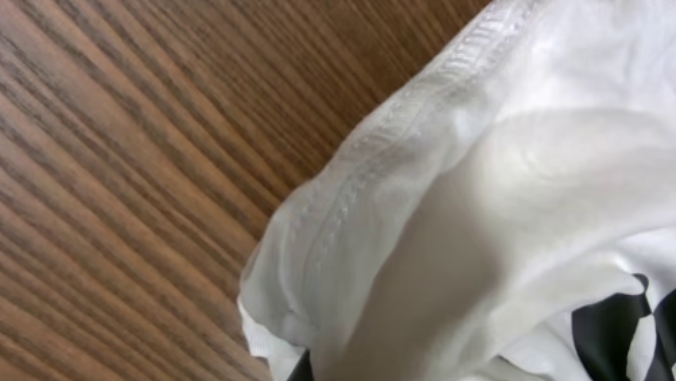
What is the distance between the camera and the surface at (458, 88)?
11.3 centimeters
For the log: distance between the surface at (478, 147) and the surface at (70, 288)?
12.2 centimeters
distance camera the surface at (10, 151)
10.6 centimeters
need distance the surface at (199, 111) to the surface at (453, 63)
6.5 centimeters
